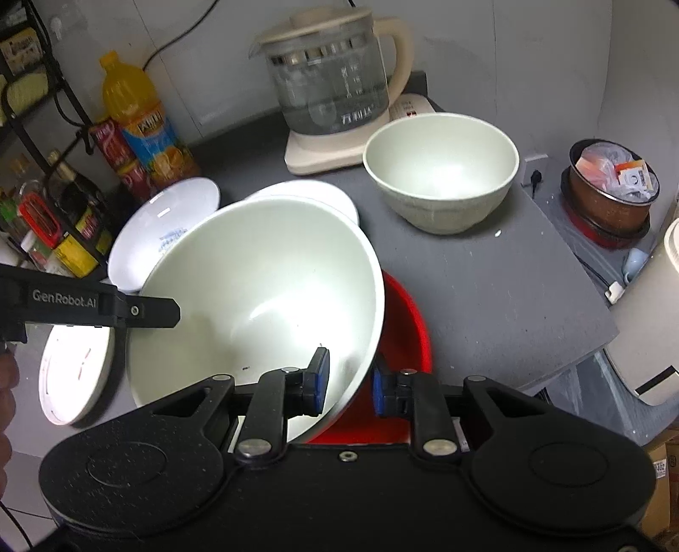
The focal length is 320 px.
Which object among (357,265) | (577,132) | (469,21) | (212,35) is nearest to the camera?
(357,265)

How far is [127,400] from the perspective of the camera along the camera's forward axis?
10.76 inches

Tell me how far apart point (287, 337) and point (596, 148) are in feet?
2.435

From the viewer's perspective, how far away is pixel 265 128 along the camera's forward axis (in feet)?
1.618

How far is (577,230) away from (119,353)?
2.758ft

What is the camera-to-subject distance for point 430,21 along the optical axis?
394 mm

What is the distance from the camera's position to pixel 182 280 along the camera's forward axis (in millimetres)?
177

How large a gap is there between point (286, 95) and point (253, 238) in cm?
25.3

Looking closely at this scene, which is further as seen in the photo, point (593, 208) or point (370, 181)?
point (593, 208)

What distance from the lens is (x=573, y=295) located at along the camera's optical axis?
24.0 centimetres

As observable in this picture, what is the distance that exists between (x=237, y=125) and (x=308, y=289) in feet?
1.433

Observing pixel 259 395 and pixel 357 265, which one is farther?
pixel 357 265

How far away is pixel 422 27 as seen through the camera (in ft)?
1.321

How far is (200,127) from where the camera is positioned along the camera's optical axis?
470 millimetres

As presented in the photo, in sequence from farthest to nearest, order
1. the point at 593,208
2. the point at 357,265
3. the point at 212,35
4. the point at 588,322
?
the point at 593,208
the point at 212,35
the point at 588,322
the point at 357,265

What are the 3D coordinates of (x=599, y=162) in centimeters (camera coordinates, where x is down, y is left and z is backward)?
(-24.8, -53.2, -48.0)

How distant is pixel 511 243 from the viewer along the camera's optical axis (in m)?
0.287

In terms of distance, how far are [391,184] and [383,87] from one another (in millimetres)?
147

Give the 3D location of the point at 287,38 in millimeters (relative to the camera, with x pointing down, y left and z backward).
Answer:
(-259, 66, -263)

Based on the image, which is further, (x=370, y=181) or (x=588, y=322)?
(x=370, y=181)

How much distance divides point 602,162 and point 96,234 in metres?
0.956

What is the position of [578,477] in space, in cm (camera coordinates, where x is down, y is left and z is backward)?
(3.7, -4.2, -3.8)

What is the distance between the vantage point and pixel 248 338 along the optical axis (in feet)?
0.645
